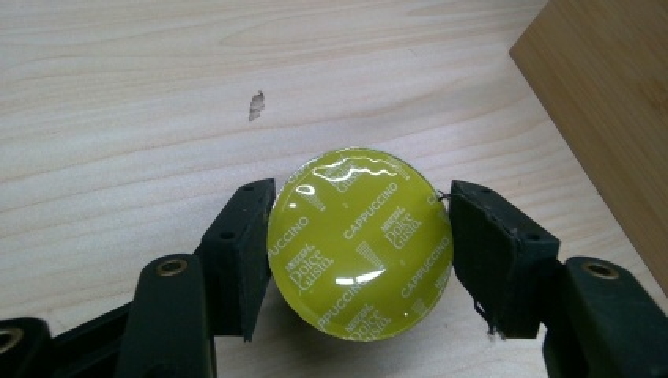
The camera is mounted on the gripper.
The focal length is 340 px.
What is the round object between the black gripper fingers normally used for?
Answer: It is normally used in a capsule coffee machine to make a cappuccino.
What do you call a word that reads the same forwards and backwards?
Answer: A word that reads the same in both directions is called a palindrome.
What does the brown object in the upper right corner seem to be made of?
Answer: It seems to be made of wood.
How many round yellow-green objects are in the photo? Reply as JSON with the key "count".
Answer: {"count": 1}
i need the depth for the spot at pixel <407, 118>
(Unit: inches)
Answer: 6.2 inches
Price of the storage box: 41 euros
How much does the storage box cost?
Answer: The storage box costs 41 euros.
